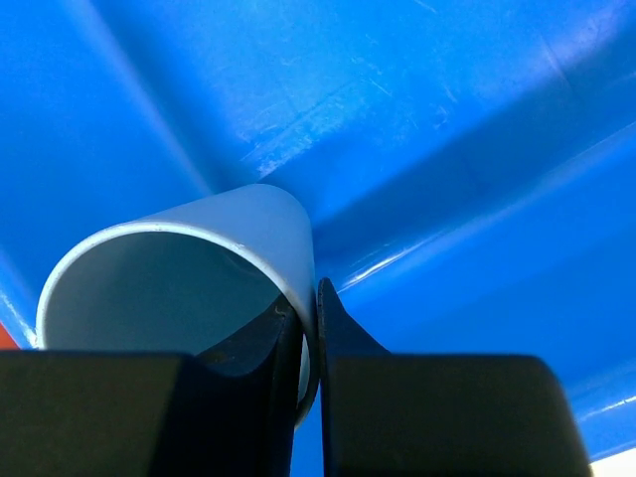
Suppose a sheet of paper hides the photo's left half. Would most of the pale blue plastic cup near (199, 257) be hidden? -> Yes.
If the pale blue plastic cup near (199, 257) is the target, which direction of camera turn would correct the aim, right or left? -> Left.
